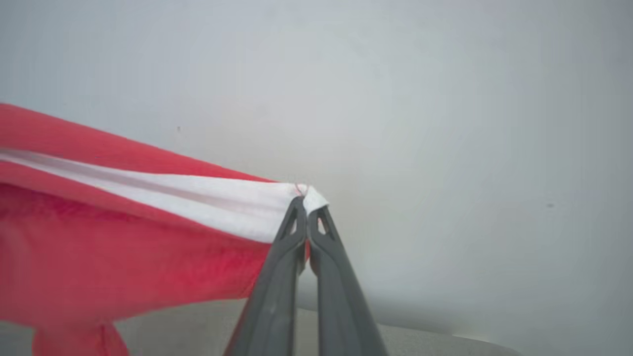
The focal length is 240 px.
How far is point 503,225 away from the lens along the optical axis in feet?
1.036

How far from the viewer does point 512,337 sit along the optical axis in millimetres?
429

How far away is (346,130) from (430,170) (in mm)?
116

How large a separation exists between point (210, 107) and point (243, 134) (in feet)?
0.184

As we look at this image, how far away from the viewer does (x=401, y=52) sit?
0.873 ft

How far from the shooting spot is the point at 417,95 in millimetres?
262

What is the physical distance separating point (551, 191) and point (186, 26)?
474 mm

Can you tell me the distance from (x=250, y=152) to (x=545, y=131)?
35.4 centimetres

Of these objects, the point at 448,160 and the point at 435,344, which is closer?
the point at 448,160

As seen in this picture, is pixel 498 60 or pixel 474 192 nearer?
pixel 498 60

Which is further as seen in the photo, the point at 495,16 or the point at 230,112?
the point at 230,112

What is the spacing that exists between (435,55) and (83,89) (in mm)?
504

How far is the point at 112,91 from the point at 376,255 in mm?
480

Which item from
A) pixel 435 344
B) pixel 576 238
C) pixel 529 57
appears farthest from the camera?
pixel 435 344

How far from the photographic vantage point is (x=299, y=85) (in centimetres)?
28.5

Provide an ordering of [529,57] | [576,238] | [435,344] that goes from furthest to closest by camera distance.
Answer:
[435,344] → [576,238] → [529,57]

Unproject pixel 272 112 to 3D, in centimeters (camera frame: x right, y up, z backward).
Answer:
(-5.4, 8.2, -31.1)

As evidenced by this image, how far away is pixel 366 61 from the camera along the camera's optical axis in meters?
0.258

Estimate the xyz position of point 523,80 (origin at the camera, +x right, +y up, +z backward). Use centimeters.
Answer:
(21.1, 9.8, -23.6)

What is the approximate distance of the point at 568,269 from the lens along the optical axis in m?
0.325

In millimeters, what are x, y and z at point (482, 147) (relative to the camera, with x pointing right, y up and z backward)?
(192, 34, -273)

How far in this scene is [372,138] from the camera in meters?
0.298

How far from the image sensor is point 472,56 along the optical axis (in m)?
0.252
